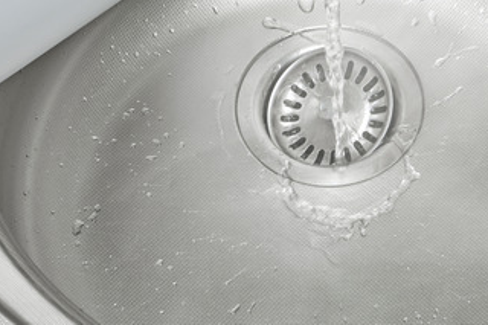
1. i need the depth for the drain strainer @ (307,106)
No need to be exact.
About 91 centimetres.
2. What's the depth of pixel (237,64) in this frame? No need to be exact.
About 93 centimetres.
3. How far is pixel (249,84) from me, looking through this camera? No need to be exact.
About 92 centimetres.
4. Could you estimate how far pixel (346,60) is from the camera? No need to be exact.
About 93 centimetres.
